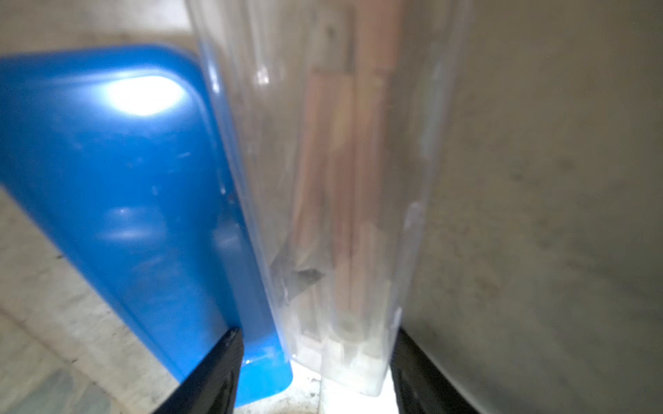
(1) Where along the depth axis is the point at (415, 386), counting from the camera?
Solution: It's 7.4 centimeters away.
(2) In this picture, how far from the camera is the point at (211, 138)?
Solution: Depth: 6.8 centimeters.
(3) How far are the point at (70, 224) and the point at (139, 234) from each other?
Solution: Just about 1.7 centimeters.
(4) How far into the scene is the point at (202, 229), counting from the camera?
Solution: 7.9 centimeters.
